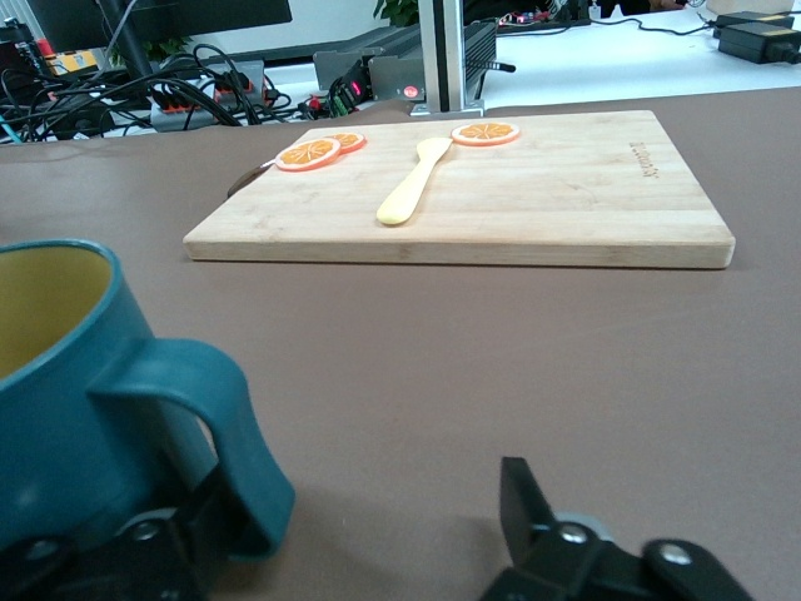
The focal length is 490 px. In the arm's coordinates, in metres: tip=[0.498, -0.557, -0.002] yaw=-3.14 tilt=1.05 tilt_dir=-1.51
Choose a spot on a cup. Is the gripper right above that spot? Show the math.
Cup: at (107, 401)
Where the gripper would land: (377, 502)
Offset right in the image ≈ -0.049 m
Offset up in the image ≈ -0.022 m, ignoring height (the point only appears above the landing spot because of the viewpoint)
Image right, in the arm's axes = (cos(yaw), sin(yaw)) = (cos(-3.14), sin(-3.14)) = (-1.000, -0.002)
Image up, in the arm's axes = (-sin(yaw), cos(yaw)) = (0.002, -1.000)
Move = offset right * image right + offset up * image up = -0.049 * (-1.000, -0.002) + (-0.022) * (0.002, -1.000) = (0.049, 0.022) m
Target = tip + move = (0.498, -0.557) + (0.049, 0.022) = (0.547, -0.535) m
Length of the move = sqrt(0.049^2 + 0.022^2) = 0.054 m
Lined up (within 0.02 m)? 0.054 >= 0.02, so no
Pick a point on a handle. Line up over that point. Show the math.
Handle: at (188, 374)
Where the gripper would land: (377, 502)
Offset right in the image ≈ -0.030 m
Offset up in the image ≈ -0.019 m, ignoring height (the point only appears above the landing spot because of the viewpoint)
Image right, in the arm's axes = (cos(yaw), sin(yaw)) = (cos(-3.14), sin(-3.14)) = (-1.000, -0.002)
Image up, in the arm's axes = (-sin(yaw), cos(yaw)) = (0.002, -1.000)
Move = offset right * image right + offset up * image up = -0.030 * (-1.000, -0.002) + (-0.019) * (0.002, -1.000) = (0.030, 0.019) m
Target = tip + move = (0.498, -0.557) + (0.030, 0.019) = (0.528, -0.538) m
Length of the move = sqrt(0.030^2 + 0.019^2) = 0.036 m
Lined up before the move (within 0.02 m)? 0.036 >= 0.02, so no
